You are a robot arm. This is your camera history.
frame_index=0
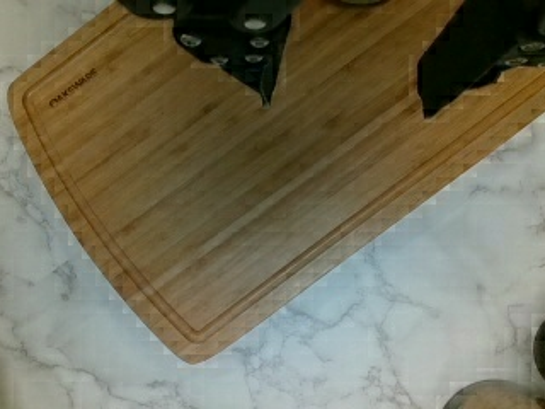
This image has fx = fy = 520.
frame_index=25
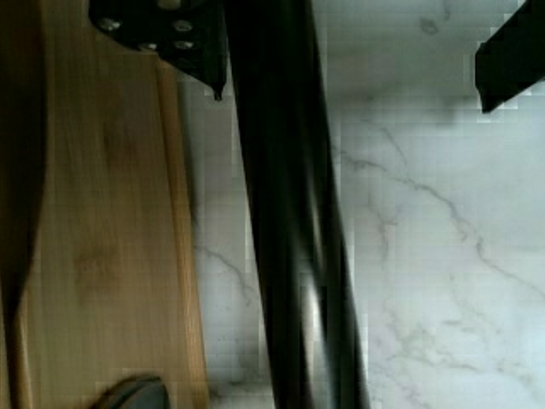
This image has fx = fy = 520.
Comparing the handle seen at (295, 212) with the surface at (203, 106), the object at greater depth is the surface at (203, 106).
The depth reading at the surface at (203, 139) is 21.6 centimetres.
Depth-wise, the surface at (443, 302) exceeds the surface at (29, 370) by 10.5 centimetres.
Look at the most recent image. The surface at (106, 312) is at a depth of 13.1 centimetres.
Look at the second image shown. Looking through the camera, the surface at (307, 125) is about 11.7 centimetres away.
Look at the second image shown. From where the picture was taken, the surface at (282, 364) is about 11.5 centimetres away.
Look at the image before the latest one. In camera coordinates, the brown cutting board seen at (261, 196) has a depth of 42.9 centimetres.
